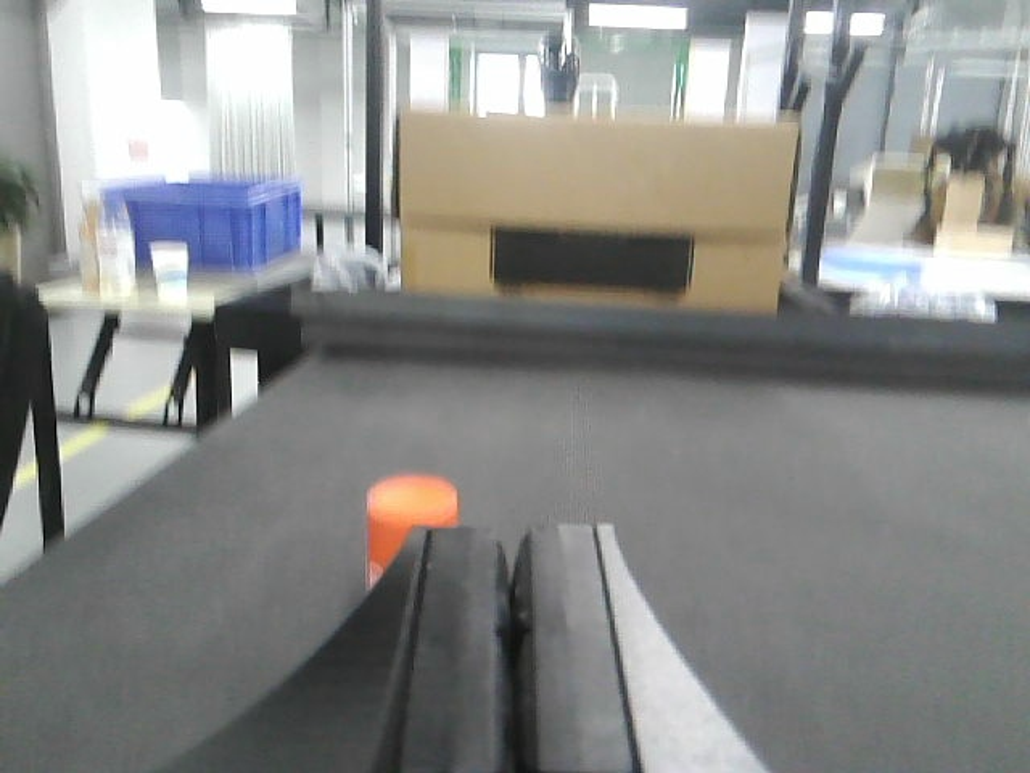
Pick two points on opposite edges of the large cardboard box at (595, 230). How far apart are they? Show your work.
True span ≈ 20.0 cm
Edge pixels: (593, 297), (599, 121)
Apparent span = √((599 - 593)² + (297 - 121)²) = 176 px
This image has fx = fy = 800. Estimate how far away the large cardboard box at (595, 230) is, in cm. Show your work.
Distance = focal length × true span / apparent span = 800 × 20.0 / 176 = 90.9 cm
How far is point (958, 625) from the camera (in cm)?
44.4
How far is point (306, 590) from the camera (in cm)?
45.3
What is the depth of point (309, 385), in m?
0.846
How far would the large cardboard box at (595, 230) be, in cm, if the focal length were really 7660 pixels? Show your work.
Distance = focal length × true span / apparent span = 7660 × 20.0 / 176 = 870.5 cm
